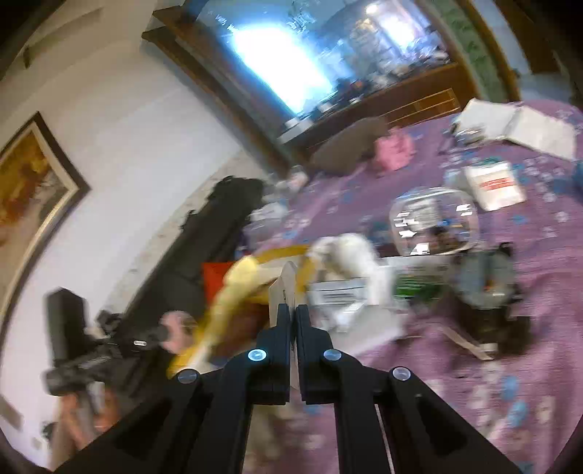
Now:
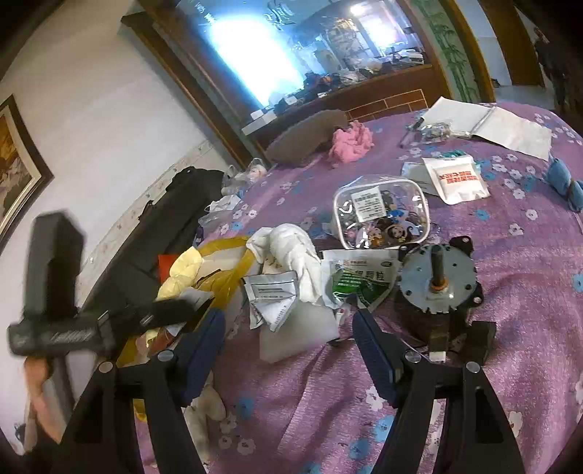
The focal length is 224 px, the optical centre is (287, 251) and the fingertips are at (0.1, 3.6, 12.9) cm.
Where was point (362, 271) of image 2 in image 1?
[420, 275]
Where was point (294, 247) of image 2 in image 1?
[358, 255]
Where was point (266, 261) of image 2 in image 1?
[329, 268]
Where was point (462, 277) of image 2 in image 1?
[504, 278]
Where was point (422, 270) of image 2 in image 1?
[472, 273]
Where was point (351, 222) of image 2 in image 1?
[406, 231]
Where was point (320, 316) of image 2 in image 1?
[385, 317]
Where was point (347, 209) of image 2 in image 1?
[402, 219]
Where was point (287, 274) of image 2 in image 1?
[353, 280]
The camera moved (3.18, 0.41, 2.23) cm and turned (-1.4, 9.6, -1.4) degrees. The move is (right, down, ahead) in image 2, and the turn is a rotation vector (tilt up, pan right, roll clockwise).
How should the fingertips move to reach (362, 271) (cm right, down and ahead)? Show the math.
Match in image 1: (420, 275)
Lens distortion: too large to triangulate
Estimated depth ≈ 20.2 cm
Right of the camera ≈ 7.0 cm
Down from the camera ≈ 1.8 cm
Offset = (right, down, depth) − fingertips = (7.0, 1.8, 20.2) − (0.1, 3.6, 12.9) = (6.9, -1.8, 7.3) cm
Between the fingers? no
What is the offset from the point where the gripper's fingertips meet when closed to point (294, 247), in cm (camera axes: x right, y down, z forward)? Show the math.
Match in image 1: (358, 255)
Lens distortion: too large to triangulate
Estimated depth ≈ 22.7 cm
Right of the camera = (x − centre x) × depth ÷ focal length = (294 − 287) × 22.7 ÷ 224 = 0.7 cm
Down from the camera = (y − centre y) × depth ÷ focal length = (247 − 251) × 22.7 ÷ 224 = -0.4 cm
Offset = (right, down, depth) − fingertips = (0.7, -0.4, 22.7) − (0.1, 3.6, 12.9) = (0.6, -4.0, 9.8) cm
Between the fingers? no
